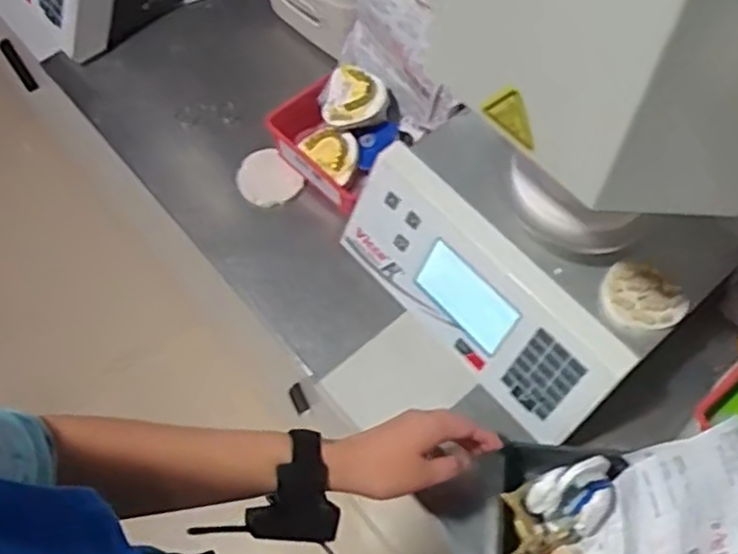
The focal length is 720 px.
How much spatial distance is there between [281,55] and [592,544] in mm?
770

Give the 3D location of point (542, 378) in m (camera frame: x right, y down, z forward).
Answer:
(0.166, 0.098, 0.681)

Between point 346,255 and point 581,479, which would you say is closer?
point 581,479

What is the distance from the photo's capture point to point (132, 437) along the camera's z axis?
51.1 centimetres

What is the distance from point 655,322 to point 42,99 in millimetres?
2464

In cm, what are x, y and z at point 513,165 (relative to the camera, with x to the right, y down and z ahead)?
(14.4, -11.1, 70.8)

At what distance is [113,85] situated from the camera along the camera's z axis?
3.297 feet

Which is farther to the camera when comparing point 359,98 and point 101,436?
point 359,98

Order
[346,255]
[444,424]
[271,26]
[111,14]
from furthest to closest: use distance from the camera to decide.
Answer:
[271,26] → [111,14] → [346,255] → [444,424]

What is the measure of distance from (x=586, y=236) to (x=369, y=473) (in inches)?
11.83

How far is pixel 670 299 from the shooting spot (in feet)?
2.191

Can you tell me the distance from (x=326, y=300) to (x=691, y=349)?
411mm

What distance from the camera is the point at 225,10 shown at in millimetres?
1070

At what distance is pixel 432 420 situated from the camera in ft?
1.935

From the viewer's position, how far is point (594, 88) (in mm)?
423

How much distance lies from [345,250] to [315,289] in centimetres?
5.7

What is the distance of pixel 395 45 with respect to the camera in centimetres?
83.0

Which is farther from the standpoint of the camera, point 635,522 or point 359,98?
point 359,98

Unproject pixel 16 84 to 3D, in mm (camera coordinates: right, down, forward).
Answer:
(-1211, -662, 2562)

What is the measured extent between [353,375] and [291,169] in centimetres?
26.5

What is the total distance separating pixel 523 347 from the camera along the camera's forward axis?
685 mm

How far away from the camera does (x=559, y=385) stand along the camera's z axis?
67.2cm

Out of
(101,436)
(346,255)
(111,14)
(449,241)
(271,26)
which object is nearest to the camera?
(101,436)
